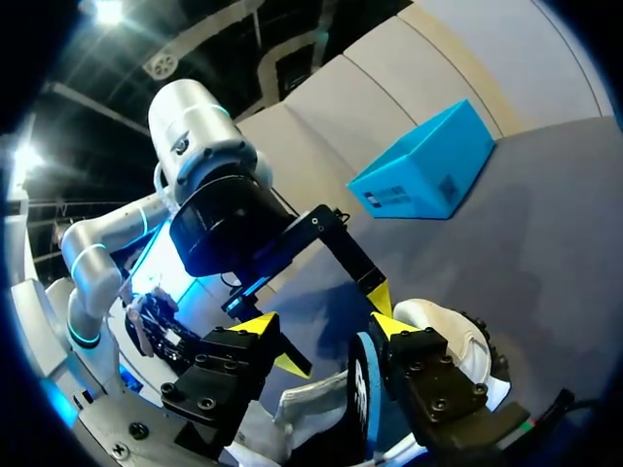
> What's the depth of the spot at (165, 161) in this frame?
Approximately 14.1 cm
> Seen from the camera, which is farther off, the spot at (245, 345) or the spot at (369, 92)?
The spot at (369, 92)
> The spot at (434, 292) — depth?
Approximately 23.9 cm
